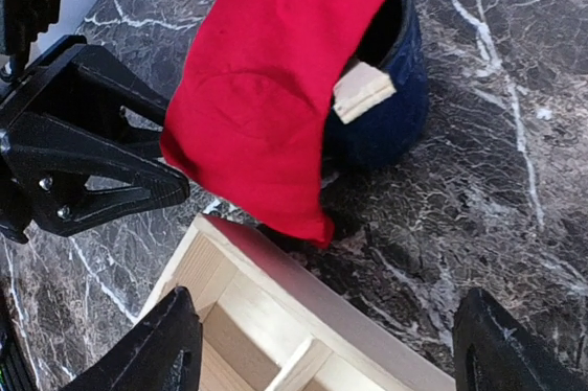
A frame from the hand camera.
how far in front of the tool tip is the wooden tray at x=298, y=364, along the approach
20 mm.
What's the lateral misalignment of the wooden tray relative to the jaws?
12 mm to the left.
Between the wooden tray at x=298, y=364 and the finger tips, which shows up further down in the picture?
The wooden tray at x=298, y=364.
